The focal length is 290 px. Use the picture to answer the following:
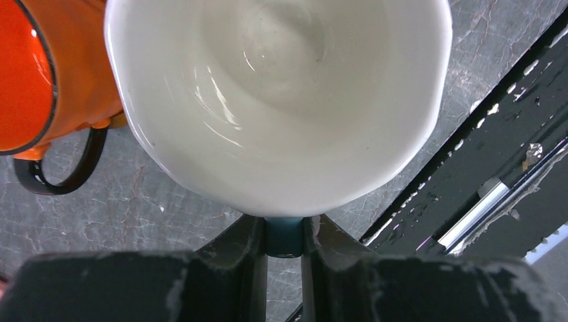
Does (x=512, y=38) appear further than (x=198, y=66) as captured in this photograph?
Yes

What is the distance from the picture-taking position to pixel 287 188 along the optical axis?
0.09 meters

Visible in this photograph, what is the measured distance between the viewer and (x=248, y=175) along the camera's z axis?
0.278ft

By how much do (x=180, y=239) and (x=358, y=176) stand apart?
0.23 m

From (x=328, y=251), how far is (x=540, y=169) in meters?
0.23

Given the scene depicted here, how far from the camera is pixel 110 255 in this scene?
3.4cm

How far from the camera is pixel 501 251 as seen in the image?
0.24 metres

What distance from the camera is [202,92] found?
9.2 centimetres

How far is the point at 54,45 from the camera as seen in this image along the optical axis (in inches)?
4.90

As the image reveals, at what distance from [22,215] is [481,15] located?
0.41m

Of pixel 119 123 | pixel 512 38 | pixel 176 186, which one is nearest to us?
pixel 512 38

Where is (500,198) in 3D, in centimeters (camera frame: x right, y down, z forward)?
(16.9, 3.0, 23.0)

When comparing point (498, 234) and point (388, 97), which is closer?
point (388, 97)

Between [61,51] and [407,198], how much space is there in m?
0.24

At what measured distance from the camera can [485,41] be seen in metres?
0.19

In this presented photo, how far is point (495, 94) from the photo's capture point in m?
0.20

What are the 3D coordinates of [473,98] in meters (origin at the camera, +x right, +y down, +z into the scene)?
(0.133, -0.046, 0.207)
